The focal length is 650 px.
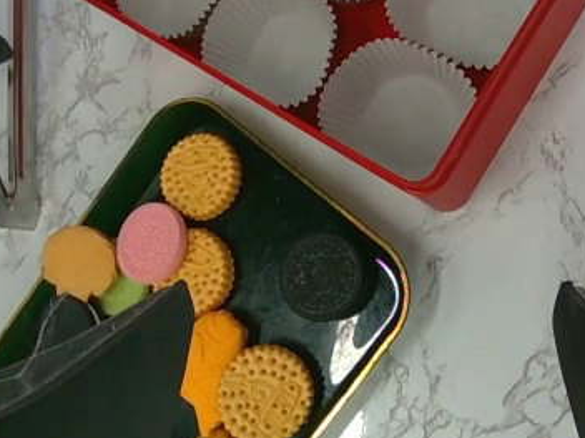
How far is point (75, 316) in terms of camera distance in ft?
1.23

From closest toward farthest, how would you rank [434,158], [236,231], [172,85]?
[434,158], [236,231], [172,85]

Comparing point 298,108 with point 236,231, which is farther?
point 236,231

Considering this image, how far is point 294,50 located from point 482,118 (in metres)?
0.12

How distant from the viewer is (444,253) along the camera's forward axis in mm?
315

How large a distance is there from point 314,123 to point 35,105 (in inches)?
8.15

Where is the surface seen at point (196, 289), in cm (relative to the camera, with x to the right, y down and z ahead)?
(-4.9, 3.7, 35.3)

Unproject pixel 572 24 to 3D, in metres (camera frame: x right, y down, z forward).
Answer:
(0.133, -0.093, 0.294)

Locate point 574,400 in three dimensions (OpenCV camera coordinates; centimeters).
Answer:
(5.9, 3.8, 12.9)

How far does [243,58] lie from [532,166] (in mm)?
162

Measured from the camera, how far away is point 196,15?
359mm

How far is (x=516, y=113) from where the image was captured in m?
0.30

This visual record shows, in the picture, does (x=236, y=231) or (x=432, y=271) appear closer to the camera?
(x=432, y=271)

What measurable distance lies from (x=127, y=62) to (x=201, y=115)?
8.0 centimetres

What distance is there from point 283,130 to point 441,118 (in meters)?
0.09

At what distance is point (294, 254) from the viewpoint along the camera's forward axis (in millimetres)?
329

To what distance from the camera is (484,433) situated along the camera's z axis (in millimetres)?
296

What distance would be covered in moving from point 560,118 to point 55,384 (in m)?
0.27

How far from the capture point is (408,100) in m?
0.32

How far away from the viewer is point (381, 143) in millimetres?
323

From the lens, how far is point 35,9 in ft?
1.48

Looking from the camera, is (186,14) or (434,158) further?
(186,14)

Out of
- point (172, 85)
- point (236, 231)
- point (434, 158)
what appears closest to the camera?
point (434, 158)
